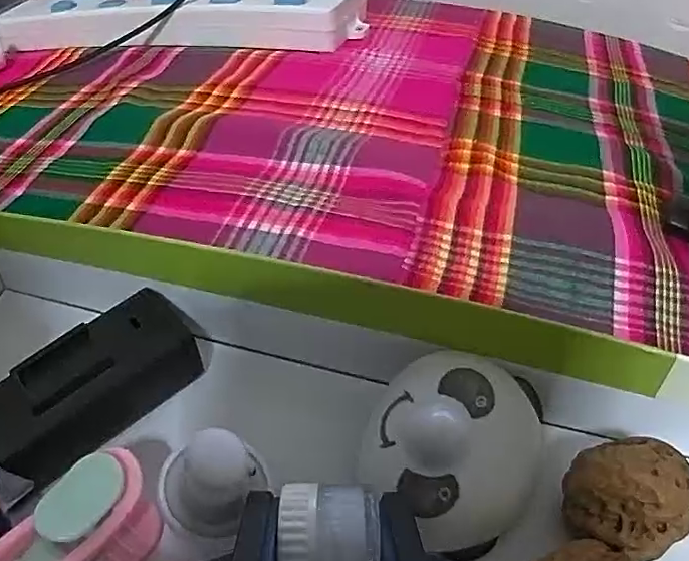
the surface at <483, 421> depth value ... 0.13m.
extra depth of the surface at <489, 245> over the surface at <314, 417> ... 0.05m.
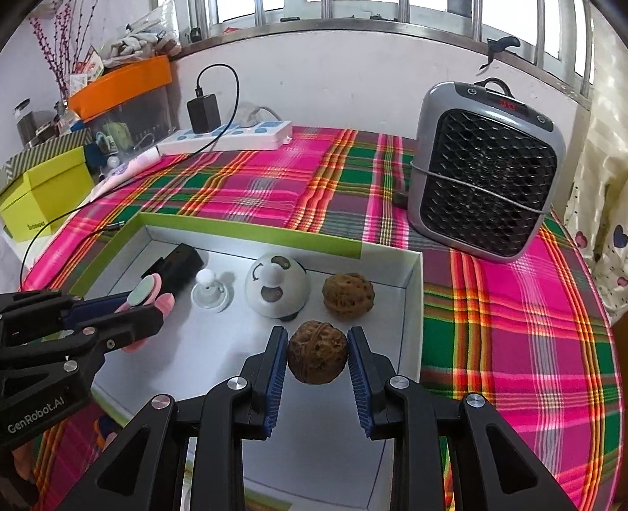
the surface at <374, 207> depth value ... 0.24m.
extra depth of the surface at <432, 259> over the surface at <264, 323> ... 0.03m.
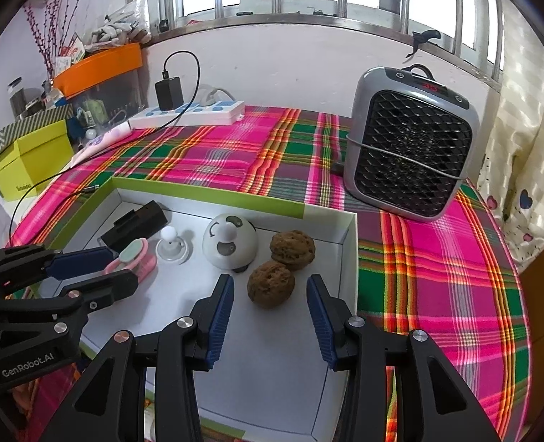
the surface at <230, 125> depth value ... 0.34m.
extra depth of the surface at <152, 142> over the surface at <239, 275> ... 0.17m.
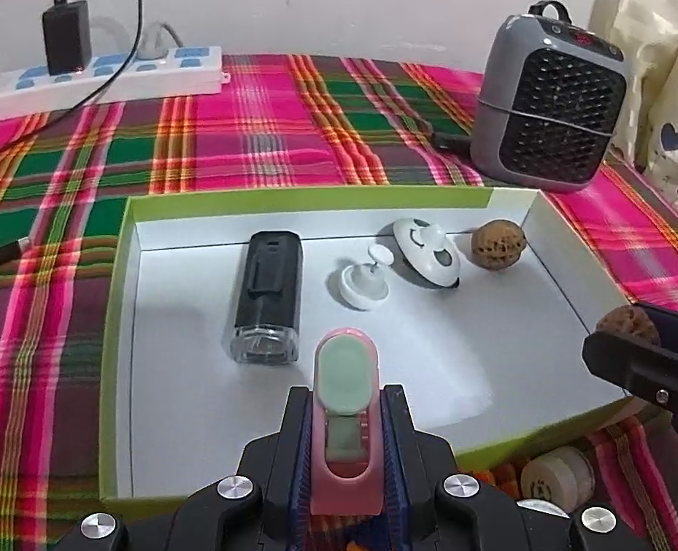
the surface at <553, 232> depth value ... 0.25m.
extra depth of the surface at <266, 102> over the surface at <616, 63> ... 0.12m.
